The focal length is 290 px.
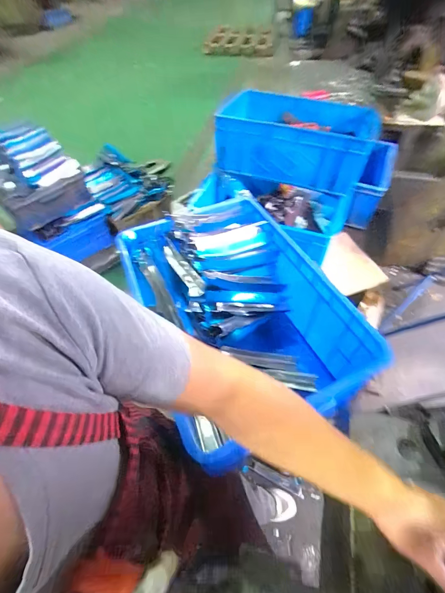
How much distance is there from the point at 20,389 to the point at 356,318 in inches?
19.78

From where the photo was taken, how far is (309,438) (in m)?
0.301

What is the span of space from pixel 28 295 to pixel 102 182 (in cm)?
158.0

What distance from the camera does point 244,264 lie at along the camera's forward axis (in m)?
0.665

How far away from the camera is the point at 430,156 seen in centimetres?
114.0

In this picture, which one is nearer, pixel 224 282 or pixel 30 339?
pixel 30 339

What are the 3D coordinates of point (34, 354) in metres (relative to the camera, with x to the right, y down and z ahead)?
(-0.112, 0.034, 0.172)

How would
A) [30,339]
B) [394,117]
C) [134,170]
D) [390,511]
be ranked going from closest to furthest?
1. [30,339]
2. [390,511]
3. [394,117]
4. [134,170]

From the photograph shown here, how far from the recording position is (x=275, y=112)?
1.043 m

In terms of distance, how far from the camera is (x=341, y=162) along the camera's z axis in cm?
85.0

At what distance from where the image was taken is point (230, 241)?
0.663 metres

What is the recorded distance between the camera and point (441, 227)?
52.23 inches

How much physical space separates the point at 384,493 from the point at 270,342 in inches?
16.29

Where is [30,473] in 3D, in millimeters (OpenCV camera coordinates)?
(-115, 106, 173)

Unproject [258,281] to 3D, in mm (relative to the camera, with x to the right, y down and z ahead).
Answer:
(83, -35, 662)

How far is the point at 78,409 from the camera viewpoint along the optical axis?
0.202 m

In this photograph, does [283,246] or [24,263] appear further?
[283,246]

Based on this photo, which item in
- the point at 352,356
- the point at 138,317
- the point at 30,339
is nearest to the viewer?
the point at 30,339

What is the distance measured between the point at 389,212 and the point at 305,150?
1.947 feet

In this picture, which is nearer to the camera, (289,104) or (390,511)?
(390,511)

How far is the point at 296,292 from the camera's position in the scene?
667 millimetres

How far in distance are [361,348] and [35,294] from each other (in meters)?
0.495

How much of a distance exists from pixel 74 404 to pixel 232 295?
479 millimetres
